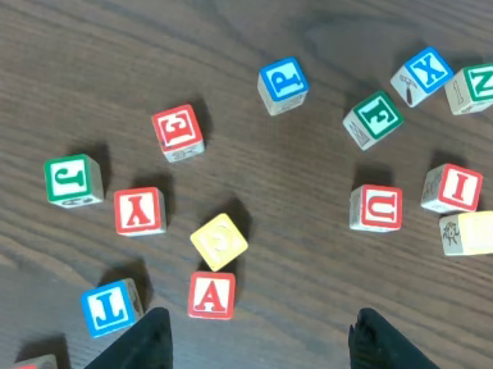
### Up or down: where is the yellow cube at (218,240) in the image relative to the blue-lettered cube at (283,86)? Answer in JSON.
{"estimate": "down"}

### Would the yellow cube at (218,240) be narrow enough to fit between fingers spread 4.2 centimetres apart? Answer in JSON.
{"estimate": true}

